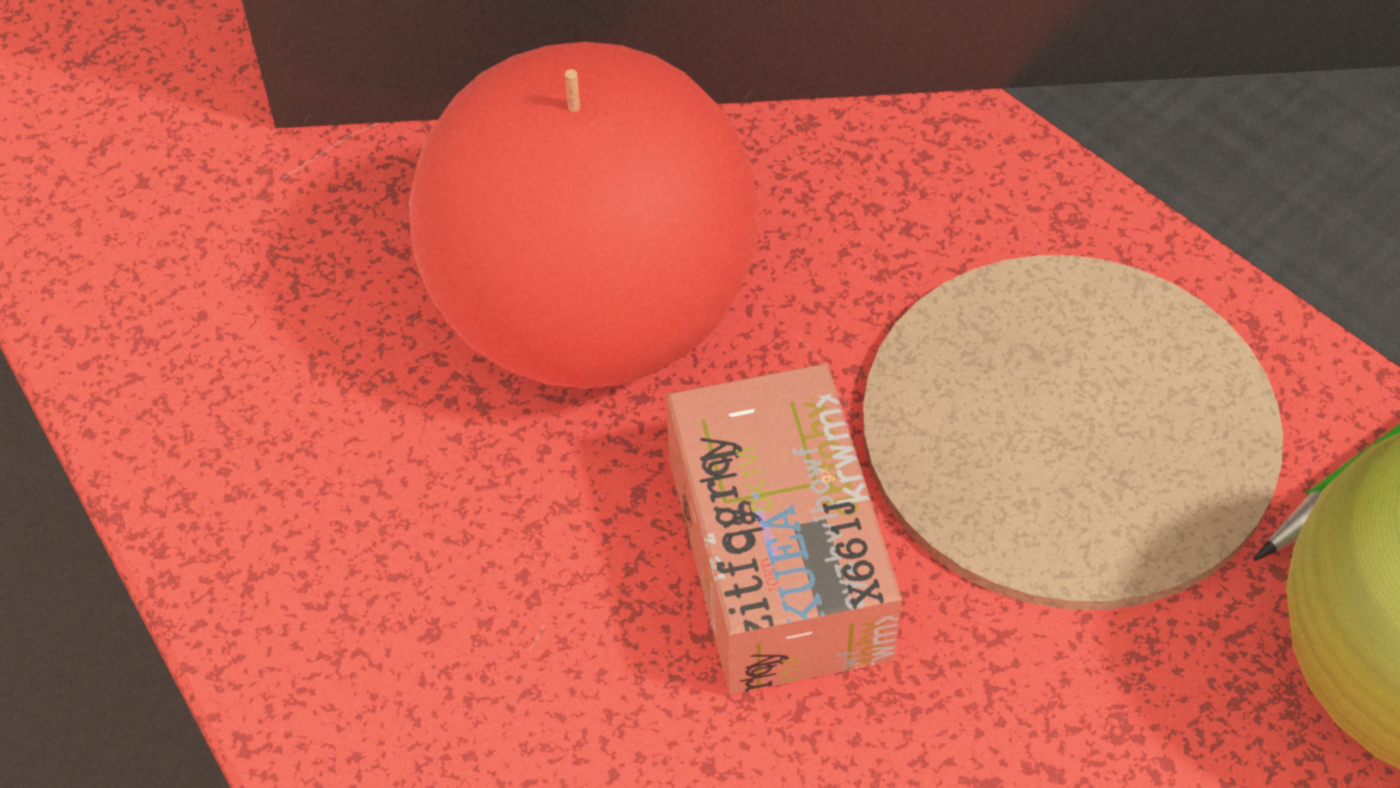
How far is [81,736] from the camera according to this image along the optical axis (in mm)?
1160

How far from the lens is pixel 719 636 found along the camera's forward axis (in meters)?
0.453

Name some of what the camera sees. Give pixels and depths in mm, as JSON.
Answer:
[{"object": "box", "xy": [782, 529], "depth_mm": 446}]

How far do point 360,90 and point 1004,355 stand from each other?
17.3cm

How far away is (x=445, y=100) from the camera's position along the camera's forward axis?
54.3 cm

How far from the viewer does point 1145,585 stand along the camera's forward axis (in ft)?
1.525

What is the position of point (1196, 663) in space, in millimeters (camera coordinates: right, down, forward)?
(105, 57, 459)

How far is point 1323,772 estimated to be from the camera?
0.444 m

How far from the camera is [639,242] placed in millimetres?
450

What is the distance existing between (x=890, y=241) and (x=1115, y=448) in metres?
0.079

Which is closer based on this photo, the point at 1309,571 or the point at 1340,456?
the point at 1309,571

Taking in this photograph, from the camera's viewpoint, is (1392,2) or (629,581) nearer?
(629,581)

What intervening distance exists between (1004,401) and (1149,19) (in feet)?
0.364

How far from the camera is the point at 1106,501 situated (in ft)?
1.565

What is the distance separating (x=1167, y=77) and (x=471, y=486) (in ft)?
0.685

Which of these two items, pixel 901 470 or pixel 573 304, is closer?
pixel 573 304

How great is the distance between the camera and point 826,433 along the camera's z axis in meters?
0.460

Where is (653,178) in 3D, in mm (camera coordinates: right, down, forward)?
(-10, -45, 451)
